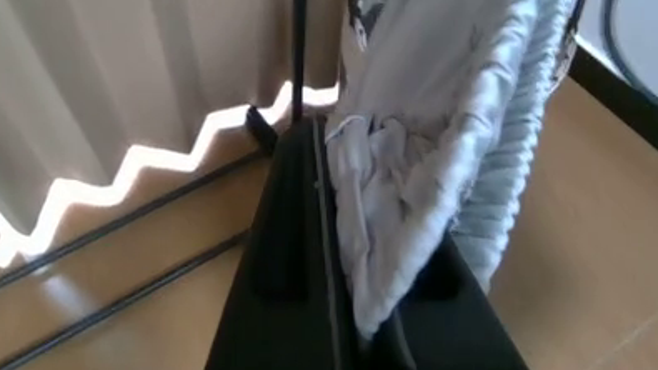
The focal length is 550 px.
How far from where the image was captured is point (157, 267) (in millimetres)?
1066

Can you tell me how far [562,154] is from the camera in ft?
4.22

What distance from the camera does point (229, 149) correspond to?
1.23 metres

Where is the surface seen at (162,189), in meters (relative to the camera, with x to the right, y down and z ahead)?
(-0.361, 0.007, 1.161)

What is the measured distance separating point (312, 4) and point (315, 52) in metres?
0.14

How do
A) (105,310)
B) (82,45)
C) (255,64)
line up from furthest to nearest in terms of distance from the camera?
(255,64) → (105,310) → (82,45)

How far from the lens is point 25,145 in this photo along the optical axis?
950 millimetres

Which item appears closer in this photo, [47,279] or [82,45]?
[82,45]

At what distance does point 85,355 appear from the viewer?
0.96m

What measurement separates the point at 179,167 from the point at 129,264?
239 mm

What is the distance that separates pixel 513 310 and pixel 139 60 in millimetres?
831

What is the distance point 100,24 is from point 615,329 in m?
1.07

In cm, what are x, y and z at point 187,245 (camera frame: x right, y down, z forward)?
(-28.8, 12.1, 109.6)

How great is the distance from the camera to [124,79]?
971 millimetres

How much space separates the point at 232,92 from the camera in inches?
46.74

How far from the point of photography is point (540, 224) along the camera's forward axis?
117.6 centimetres

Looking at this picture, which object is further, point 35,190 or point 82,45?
point 35,190

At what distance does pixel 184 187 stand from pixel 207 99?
19.7cm

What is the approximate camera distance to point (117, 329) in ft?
3.26

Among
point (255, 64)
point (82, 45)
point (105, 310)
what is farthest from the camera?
point (255, 64)

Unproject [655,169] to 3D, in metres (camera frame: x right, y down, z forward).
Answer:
(0.741, -0.038, 1.288)

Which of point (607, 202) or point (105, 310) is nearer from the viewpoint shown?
point (105, 310)

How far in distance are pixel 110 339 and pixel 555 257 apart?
2.873 ft
